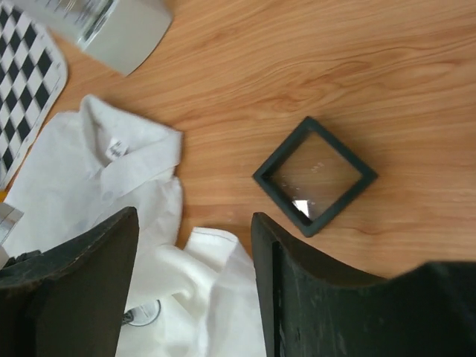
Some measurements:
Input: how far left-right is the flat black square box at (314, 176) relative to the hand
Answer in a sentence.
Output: The sideways correction needed to align the end effector with the flat black square box at (314, 176) is 9.6 centimeters right.
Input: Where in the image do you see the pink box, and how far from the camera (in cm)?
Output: I'd need a view that shows the pink box, and this one doesn't.
